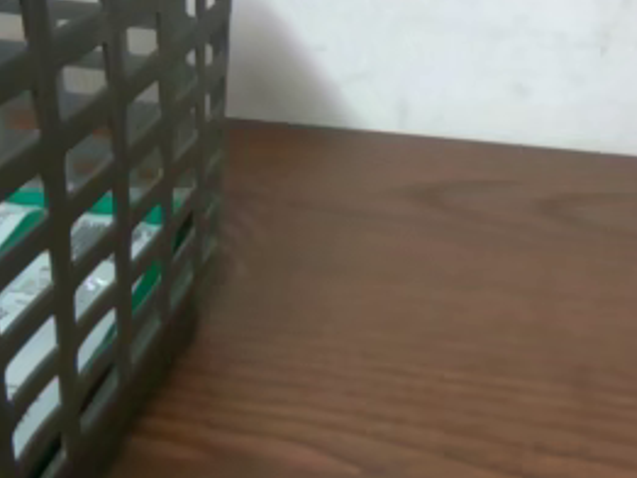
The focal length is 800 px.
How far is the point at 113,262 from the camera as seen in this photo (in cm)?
28.6

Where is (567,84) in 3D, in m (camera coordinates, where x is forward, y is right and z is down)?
(0.574, 0.187, -0.116)

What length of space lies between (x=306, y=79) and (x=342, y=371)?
305 millimetres

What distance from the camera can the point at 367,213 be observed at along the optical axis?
51.0 centimetres

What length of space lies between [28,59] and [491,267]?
12.16 inches

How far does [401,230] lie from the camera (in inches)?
19.34

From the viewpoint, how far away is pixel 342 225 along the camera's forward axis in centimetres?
49.5

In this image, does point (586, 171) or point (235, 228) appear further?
point (586, 171)

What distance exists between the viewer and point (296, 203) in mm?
521

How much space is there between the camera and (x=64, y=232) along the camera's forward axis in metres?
0.239

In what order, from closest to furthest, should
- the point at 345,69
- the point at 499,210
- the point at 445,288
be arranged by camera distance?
the point at 445,288, the point at 499,210, the point at 345,69

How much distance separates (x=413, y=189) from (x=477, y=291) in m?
0.125

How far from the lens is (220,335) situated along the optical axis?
0.404m

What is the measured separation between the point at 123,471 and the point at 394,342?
13.9 cm

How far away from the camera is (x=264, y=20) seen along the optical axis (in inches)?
23.76

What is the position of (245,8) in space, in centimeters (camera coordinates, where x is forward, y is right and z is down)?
(60.3, -5.1, -16.9)

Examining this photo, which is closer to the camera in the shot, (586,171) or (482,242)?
(482,242)

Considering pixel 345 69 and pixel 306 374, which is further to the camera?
pixel 345 69

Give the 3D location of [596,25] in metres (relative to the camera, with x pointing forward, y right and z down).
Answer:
(0.550, 0.201, -0.154)

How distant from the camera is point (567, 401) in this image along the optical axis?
1.158 ft

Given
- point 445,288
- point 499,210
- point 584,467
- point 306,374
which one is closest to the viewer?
point 584,467

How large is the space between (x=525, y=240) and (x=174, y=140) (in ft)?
0.815

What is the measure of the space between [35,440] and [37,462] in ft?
0.041
